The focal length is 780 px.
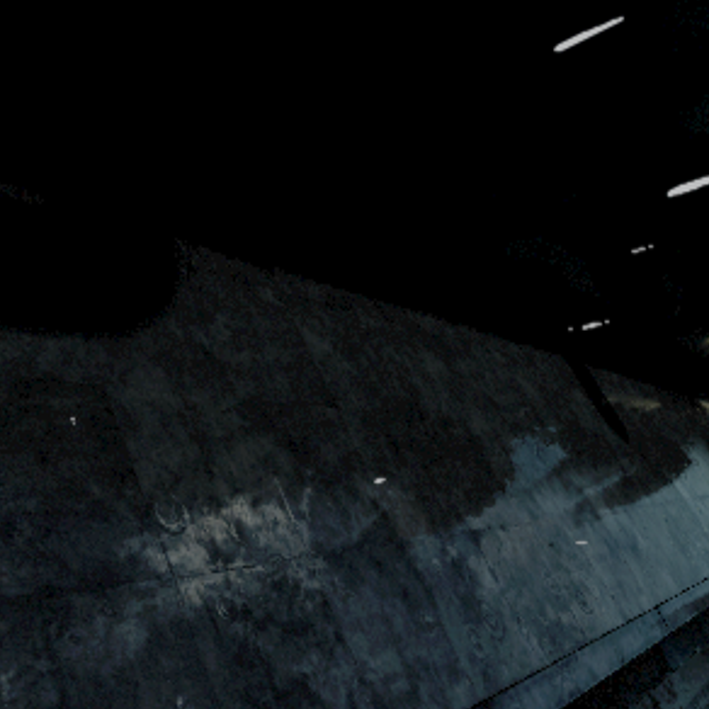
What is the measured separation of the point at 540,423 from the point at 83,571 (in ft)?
26.4

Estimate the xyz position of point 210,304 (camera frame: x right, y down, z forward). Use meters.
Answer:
(-1.16, -0.37, 5.99)

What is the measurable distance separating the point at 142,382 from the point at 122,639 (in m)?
1.75

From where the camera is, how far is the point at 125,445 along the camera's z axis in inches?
170

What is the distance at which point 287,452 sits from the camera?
5612 millimetres

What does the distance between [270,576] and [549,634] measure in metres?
3.59

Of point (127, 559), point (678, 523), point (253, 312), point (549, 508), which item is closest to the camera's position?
point (127, 559)

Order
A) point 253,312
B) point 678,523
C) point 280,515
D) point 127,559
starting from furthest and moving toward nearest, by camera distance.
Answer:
point 678,523 → point 253,312 → point 280,515 → point 127,559

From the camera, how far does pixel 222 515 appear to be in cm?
463

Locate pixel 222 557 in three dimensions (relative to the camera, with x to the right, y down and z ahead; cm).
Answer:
(-79, 120, 442)

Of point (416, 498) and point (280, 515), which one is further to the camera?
point (416, 498)

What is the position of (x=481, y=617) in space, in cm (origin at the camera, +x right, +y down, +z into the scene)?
(99, 217, 640)

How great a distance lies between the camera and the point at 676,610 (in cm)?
1035

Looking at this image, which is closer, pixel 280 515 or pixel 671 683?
pixel 280 515

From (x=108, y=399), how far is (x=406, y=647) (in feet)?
8.79

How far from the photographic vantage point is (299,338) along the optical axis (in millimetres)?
6825

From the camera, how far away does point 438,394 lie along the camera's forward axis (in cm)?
854

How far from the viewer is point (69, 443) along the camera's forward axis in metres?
4.00

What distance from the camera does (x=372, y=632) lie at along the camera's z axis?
5.13m

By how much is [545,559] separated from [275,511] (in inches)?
159

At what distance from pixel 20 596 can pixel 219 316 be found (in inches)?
122

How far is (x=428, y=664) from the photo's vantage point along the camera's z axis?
5420 millimetres
